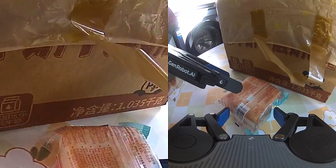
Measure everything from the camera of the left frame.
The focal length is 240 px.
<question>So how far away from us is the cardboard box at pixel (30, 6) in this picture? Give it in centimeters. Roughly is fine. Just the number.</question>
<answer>13</answer>
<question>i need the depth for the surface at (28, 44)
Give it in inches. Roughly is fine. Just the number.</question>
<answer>6</answer>
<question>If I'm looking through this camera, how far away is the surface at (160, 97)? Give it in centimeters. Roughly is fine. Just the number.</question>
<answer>28</answer>
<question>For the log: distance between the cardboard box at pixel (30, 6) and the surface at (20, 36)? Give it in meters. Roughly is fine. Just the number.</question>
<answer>0.02</answer>
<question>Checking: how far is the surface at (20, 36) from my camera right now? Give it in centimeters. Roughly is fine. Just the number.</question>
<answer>14</answer>
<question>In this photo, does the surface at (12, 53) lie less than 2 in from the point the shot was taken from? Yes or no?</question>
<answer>No.</answer>
